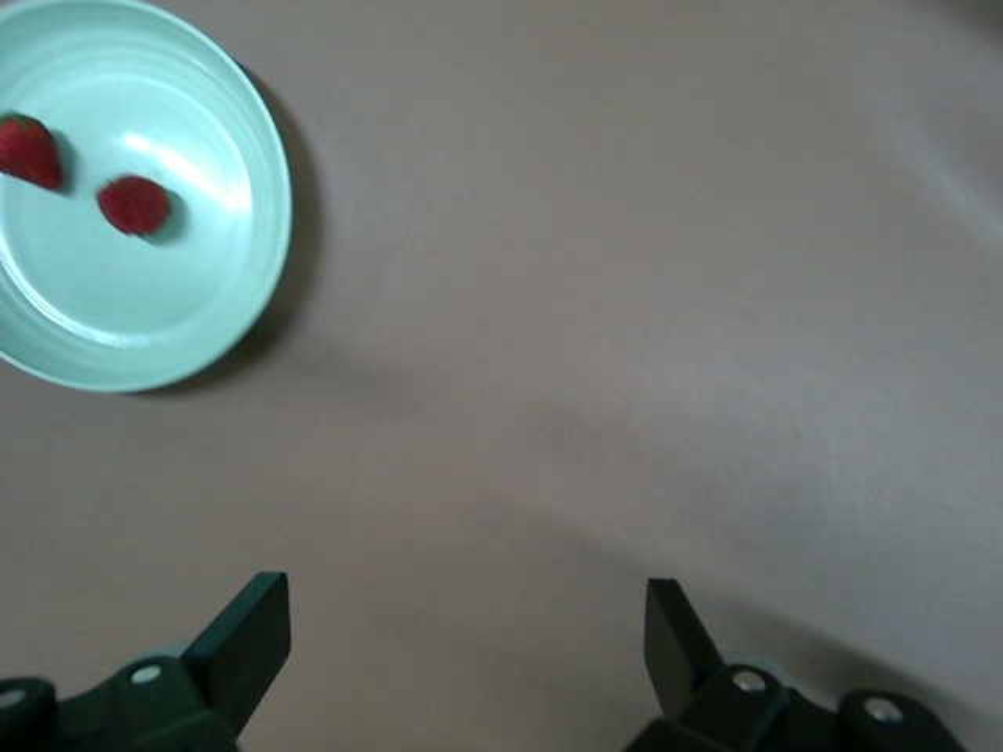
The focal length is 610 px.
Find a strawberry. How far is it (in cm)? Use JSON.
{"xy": [28, 155], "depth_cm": 30.9}
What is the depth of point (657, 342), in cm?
34.5
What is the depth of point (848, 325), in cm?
34.5
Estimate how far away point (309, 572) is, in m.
0.36
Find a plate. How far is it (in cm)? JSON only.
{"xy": [105, 309], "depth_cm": 33.3}
